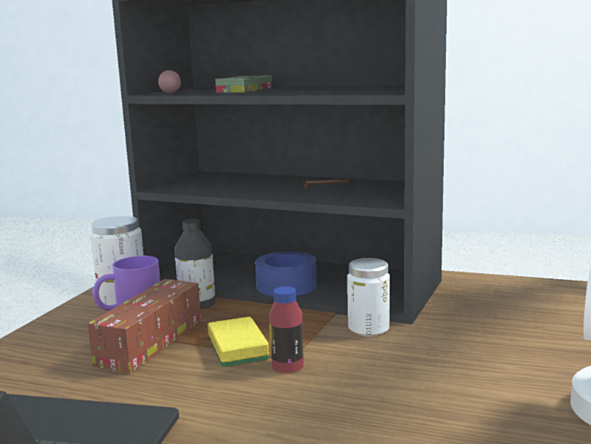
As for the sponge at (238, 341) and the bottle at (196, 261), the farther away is the bottle.
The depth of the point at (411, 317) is 4 feet.
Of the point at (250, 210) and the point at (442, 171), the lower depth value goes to the point at (442, 171).
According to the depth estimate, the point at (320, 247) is 4 feet from the camera.
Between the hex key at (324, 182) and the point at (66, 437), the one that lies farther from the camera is the hex key at (324, 182).
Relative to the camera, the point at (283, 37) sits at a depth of 4 feet.
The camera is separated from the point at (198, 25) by 4 feet.
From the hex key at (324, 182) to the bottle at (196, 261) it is 1 foot.
